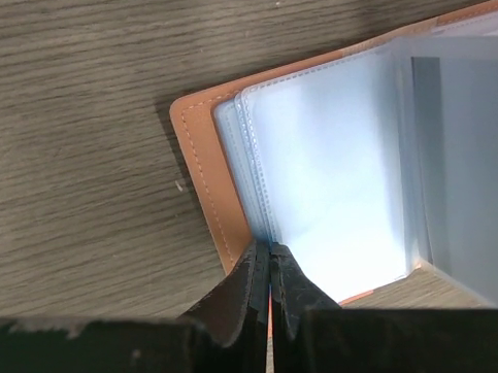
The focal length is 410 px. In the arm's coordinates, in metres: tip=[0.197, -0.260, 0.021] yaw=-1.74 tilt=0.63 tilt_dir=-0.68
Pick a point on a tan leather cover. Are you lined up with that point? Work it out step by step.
Tan leather cover: pixel (192, 119)
Spot straight below the gripper: (261, 244)
Error right in the image ~ -0.025 m
Error up in the image ~ 0.050 m
Image right, in the arm's axes = (cos(yaw), sin(yaw)) = (cos(-1.74), sin(-1.74)) = (-0.168, -0.986)
Image up, in the arm's axes = (-sin(yaw), cos(yaw)) = (0.986, -0.168)
Move = error right * image right + error up * image up = -0.025 * (-0.168, -0.986) + 0.050 * (0.986, -0.168) = (0.054, 0.016) m
New position = tip + move = (0.197, -0.260) + (0.054, 0.016) = (0.251, -0.244) m
Length of the move = sqrt(0.054**2 + 0.016**2) = 0.056 m
Lined up (within 0.02 m)? 0.056 >= 0.02, so no
